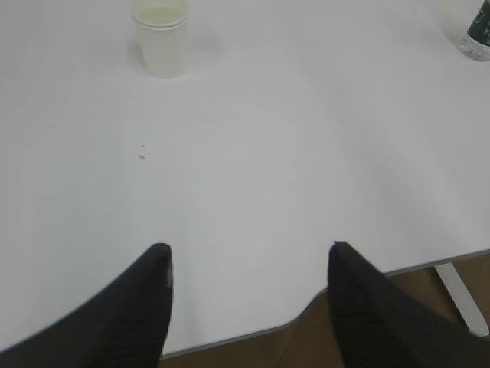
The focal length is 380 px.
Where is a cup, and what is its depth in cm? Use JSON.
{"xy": [165, 57], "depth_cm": 49.1}
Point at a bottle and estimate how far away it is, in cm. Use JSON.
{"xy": [475, 45], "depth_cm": 60.0}
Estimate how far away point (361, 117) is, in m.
0.508
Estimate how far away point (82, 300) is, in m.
0.335
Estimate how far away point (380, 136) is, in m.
0.490
